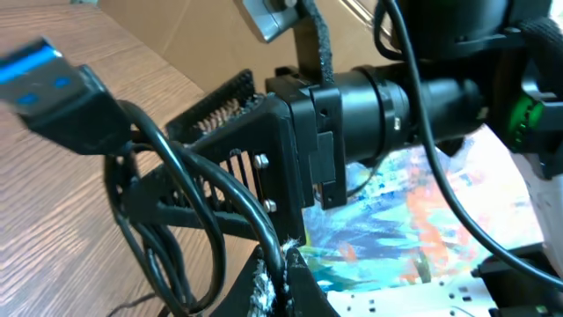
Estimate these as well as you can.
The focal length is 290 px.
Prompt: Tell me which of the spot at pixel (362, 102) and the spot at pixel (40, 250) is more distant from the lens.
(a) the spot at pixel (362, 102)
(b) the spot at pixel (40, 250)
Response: b

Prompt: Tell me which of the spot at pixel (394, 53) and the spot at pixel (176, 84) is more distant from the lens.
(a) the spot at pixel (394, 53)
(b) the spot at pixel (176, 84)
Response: b

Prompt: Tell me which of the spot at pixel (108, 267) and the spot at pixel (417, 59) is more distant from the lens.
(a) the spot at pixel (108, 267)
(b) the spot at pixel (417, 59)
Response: a

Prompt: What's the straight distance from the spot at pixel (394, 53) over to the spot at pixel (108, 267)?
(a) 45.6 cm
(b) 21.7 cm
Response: a

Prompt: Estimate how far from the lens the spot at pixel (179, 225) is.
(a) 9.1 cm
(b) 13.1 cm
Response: b

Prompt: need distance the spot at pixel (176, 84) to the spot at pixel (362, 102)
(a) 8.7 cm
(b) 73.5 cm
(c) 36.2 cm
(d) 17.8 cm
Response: b

